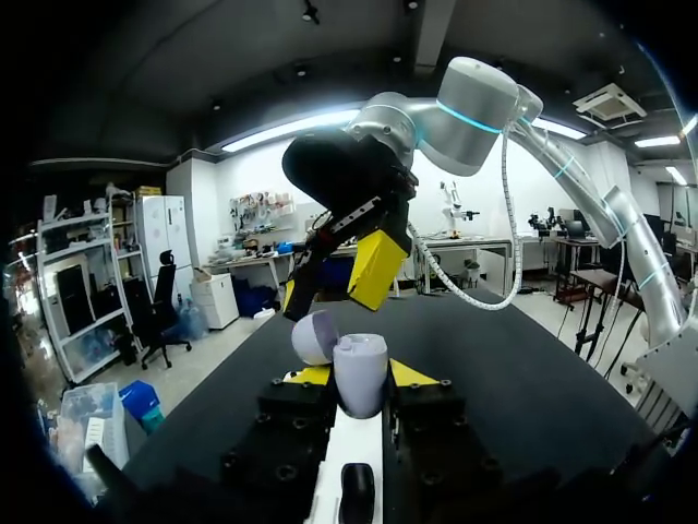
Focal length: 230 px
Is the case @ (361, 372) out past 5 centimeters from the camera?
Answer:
Yes.
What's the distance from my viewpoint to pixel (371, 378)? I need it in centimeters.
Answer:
Maybe 9 centimeters.
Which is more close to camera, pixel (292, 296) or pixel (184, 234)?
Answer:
Pixel (292, 296), by the look of it.
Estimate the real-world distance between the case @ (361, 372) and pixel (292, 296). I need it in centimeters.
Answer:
About 12 centimeters, straight-line.
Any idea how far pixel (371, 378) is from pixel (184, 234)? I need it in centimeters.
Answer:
It's about 378 centimeters.
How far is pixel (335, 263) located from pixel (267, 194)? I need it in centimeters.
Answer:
It's about 155 centimeters.
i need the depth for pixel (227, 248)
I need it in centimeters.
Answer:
About 300 centimeters from the camera.
